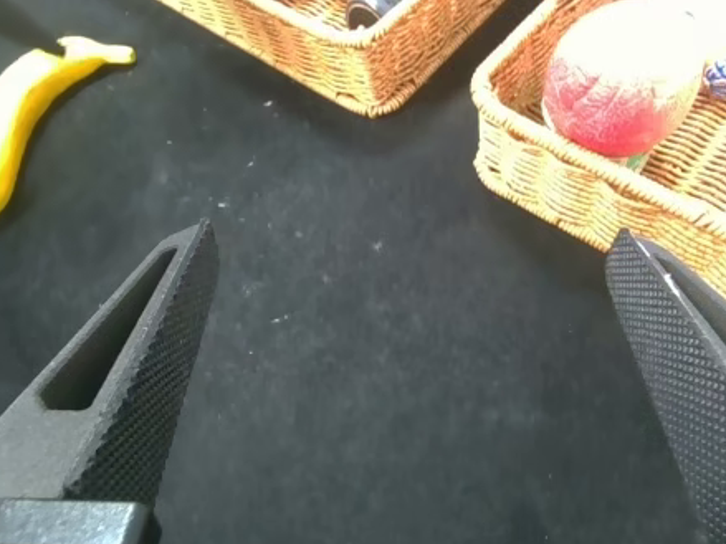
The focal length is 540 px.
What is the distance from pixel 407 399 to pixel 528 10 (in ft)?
0.98

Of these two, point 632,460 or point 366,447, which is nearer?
point 632,460

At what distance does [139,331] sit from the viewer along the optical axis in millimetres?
97

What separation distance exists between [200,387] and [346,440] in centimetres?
9.2

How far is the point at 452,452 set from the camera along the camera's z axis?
0.26m

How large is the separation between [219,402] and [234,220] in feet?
0.40

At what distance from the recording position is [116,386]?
0.09 m

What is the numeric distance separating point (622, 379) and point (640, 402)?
0.01m

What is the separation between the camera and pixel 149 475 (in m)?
0.09

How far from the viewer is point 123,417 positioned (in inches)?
3.29

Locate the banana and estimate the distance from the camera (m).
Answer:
(12, 123), 0.423 m

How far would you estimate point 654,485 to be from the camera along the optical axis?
9.37 inches

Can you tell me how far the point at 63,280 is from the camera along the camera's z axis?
1.206 feet

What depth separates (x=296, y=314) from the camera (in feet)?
1.04

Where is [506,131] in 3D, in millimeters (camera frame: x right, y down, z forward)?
(75, -73, 277)

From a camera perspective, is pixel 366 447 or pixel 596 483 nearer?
pixel 596 483

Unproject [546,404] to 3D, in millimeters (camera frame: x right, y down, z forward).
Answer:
(91, 66, 265)

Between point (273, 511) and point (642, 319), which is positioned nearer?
point (642, 319)
